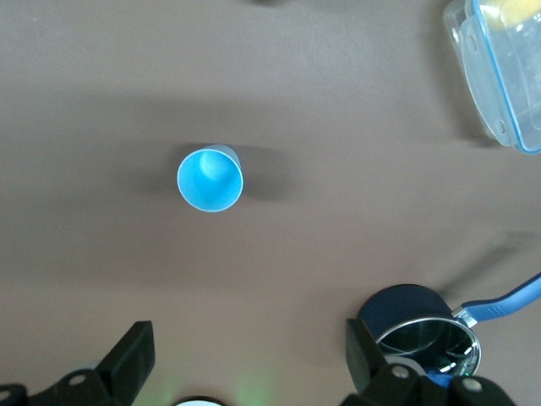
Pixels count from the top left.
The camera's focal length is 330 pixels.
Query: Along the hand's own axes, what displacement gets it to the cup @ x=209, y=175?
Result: left 7.3 centimetres, then up 6.6 centimetres, then forward 29.5 centimetres
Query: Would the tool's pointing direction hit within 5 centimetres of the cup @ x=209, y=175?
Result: no
